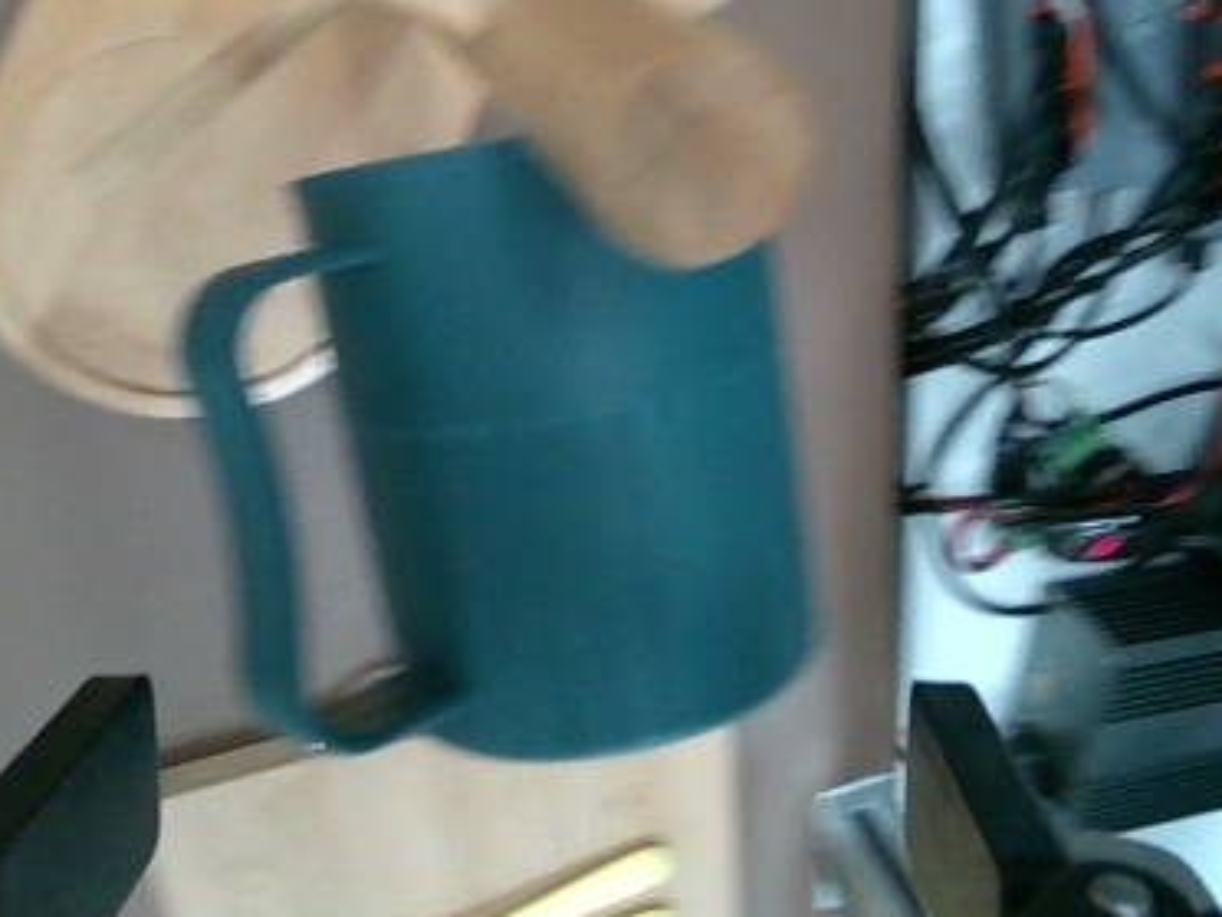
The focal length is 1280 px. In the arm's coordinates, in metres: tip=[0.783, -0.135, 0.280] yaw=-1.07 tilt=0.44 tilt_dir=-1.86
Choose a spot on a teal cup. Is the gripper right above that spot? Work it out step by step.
Teal cup: pixel (553, 458)
Where the gripper would land: (475, 611)
Offset right in the image ≈ 0.013 m
Offset up in the image ≈ 0.025 m
Image right, in the arm's axes = (cos(yaw), sin(yaw)) = (cos(-1.07), sin(-1.07)) = (0.480, -0.877)
Image up, in the arm's axes = (-sin(yaw), cos(yaw)) = (0.877, 0.480)
Move = offset right × image right + offset up × image up = 0.013 × (0.480, -0.877) + 0.025 × (0.877, 0.480) = (0.028, 0.001) m
Target = tip + move = (0.783, -0.135) + (0.028, 0.001) = (0.811, -0.134) m
Distance to move = √(0.028² + 0.001²) = 0.028 m
Lined up (within 0.02 m)? 0.028 ≥ 0.02, so no
